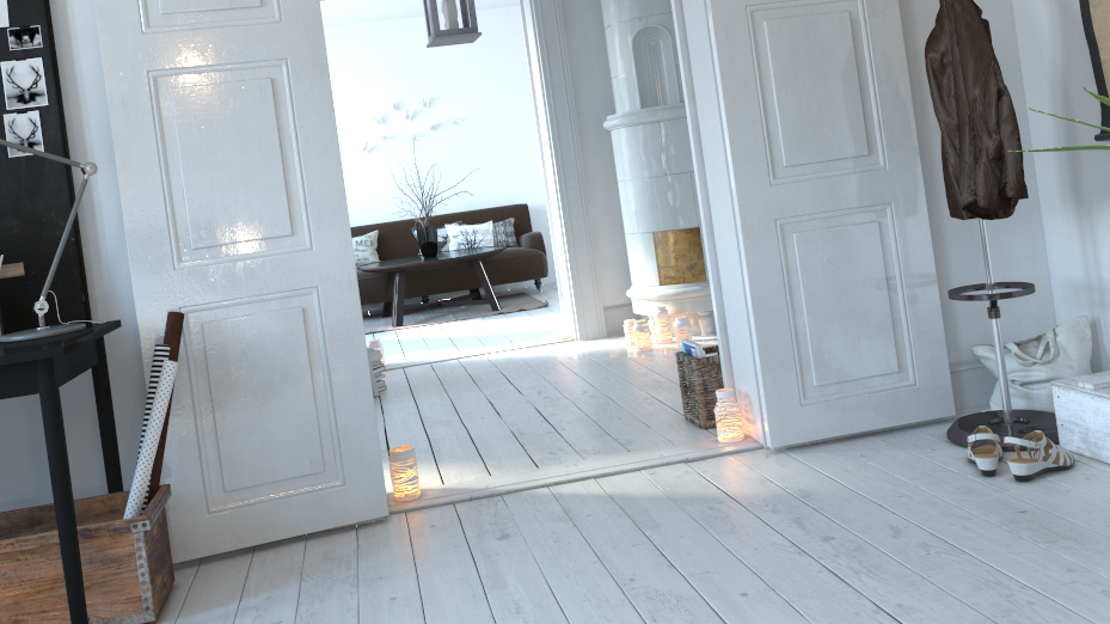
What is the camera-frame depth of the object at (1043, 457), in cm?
298.1
